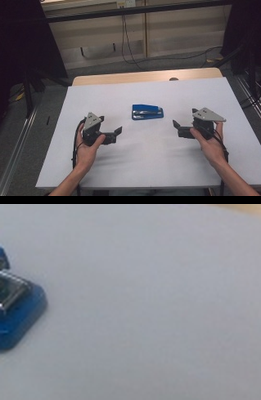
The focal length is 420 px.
**Question:** what depth is the surface at [41, 283] at
**Answer:** Roughly 24.7 cm.

**Question:** Camera-to-surface at [198, 295] range?
**Answer:** Roughly 26.1 cm.

**Question:** Find the distance between the surface at [192, 233] and the camera.
**Answer:** Roughly 31.9 cm.

**Question:** How far back from the lens is the surface at [256, 347]?
**Answer:** Roughly 23.2 cm.

**Question:** distance camera the surface at [72, 399]
**Answer:** Roughly 18.6 cm.

**Question:** distance camera the surface at [242, 393]
**Answer:** Roughly 20.6 cm.

